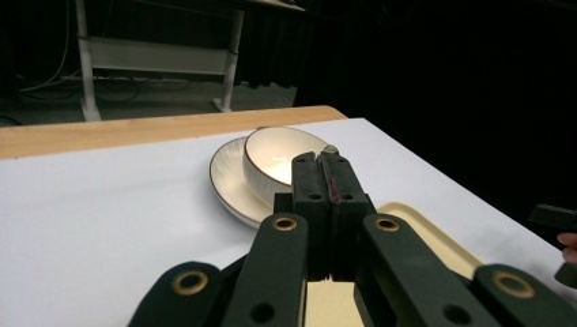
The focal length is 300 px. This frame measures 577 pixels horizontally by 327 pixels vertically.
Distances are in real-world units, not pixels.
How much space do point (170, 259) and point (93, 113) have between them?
1546mm

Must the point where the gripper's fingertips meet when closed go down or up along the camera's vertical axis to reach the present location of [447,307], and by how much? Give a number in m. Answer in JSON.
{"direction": "down", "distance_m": 0.016}

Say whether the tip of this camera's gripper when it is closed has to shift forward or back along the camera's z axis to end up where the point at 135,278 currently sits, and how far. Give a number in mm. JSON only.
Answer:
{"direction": "forward", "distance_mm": 132}

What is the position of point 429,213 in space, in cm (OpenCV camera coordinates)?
(20.9, 7.4, 43.8)

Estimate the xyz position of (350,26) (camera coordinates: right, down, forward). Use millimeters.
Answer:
(251, -559, 1199)

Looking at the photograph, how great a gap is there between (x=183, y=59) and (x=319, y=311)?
1.659m

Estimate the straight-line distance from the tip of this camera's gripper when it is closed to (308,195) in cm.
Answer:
3.0

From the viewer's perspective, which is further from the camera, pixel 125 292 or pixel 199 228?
pixel 199 228

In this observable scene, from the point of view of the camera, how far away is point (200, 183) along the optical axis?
0.359 m

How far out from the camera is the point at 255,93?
2435 millimetres

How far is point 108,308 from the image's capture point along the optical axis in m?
0.222

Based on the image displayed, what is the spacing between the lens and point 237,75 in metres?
2.431

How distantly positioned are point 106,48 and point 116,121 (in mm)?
1246

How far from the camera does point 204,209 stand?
1.075 feet

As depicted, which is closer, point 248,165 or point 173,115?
point 248,165

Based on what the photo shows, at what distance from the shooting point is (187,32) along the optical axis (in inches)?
62.11

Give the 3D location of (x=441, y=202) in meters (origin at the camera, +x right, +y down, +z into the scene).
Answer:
(0.244, 0.062, 0.470)

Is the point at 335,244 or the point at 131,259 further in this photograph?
the point at 131,259

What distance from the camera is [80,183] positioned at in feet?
1.015

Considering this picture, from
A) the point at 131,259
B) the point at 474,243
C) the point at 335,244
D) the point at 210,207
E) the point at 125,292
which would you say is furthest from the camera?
the point at 474,243

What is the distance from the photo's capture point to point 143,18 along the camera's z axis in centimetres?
143.3

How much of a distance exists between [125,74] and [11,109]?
2.033ft

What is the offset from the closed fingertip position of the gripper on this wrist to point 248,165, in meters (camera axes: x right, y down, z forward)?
(-0.050, -0.006, 0.184)

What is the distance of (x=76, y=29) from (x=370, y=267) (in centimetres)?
167.2

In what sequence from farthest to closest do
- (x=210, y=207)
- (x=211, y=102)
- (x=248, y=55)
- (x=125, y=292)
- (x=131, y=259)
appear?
(x=248, y=55) → (x=211, y=102) → (x=210, y=207) → (x=131, y=259) → (x=125, y=292)

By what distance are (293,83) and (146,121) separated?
2.455 metres

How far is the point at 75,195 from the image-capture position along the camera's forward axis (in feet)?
0.968
